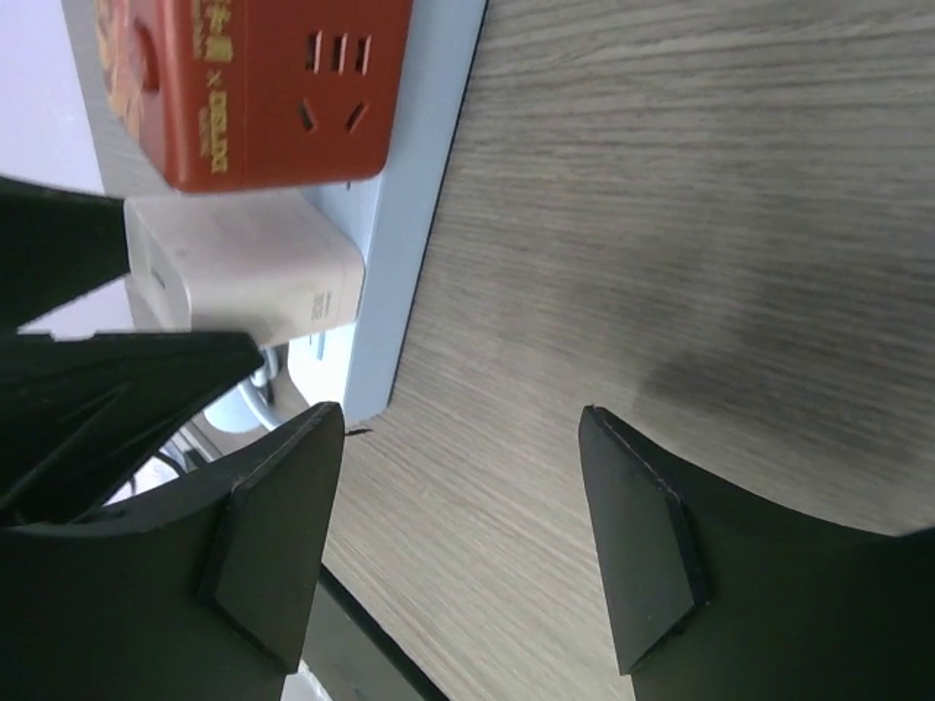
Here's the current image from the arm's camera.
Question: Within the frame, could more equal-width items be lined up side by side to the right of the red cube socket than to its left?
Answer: yes

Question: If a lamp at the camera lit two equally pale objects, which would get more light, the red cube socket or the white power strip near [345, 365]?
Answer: the red cube socket

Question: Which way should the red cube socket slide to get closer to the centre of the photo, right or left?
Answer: right

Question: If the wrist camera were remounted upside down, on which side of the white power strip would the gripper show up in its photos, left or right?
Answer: left

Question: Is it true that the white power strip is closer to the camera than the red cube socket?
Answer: no

